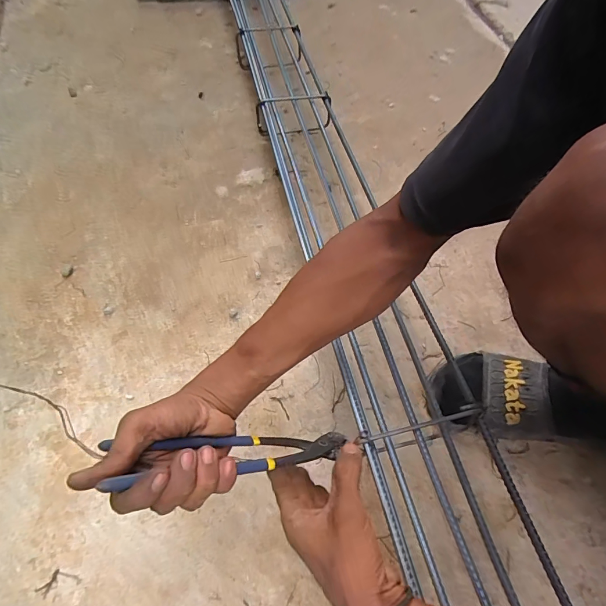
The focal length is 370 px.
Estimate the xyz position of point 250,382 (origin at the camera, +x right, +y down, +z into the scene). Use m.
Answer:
(-0.048, 0.073, 0.339)

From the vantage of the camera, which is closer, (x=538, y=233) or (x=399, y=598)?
(x=538, y=233)

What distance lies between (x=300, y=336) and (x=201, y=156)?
1.816 feet

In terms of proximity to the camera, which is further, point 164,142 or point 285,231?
point 164,142

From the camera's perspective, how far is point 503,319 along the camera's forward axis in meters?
0.56

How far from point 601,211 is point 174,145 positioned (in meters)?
0.76

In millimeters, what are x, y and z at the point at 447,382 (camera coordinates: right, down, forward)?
(202, 111, 507)

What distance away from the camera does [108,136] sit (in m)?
0.76

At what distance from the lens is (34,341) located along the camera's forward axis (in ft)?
1.78

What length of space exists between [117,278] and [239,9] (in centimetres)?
89.3

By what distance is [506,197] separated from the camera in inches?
10.01

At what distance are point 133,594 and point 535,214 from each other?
0.51 meters

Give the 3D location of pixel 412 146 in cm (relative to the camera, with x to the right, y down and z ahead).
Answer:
(22.4, -31.9, 74.1)

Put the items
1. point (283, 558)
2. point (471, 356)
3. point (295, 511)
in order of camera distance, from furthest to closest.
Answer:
1. point (471, 356)
2. point (283, 558)
3. point (295, 511)

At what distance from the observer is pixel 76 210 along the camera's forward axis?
666 mm

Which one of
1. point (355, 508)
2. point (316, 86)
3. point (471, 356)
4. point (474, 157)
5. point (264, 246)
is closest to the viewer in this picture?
point (474, 157)

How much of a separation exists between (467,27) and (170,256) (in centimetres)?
101.6

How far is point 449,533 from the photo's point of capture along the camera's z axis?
16.63 inches

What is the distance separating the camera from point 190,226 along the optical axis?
64.4 centimetres

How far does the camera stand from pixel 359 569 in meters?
0.25

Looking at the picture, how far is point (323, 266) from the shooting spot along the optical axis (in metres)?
0.33

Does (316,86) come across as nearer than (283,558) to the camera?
No

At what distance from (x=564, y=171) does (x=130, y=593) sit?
1.756 ft
